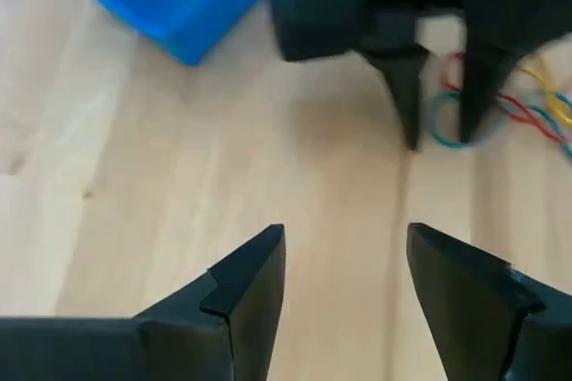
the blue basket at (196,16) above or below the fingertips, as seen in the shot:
above
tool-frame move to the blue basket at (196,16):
7.4 cm to the left, 7.3 cm up and 12.5 cm forward
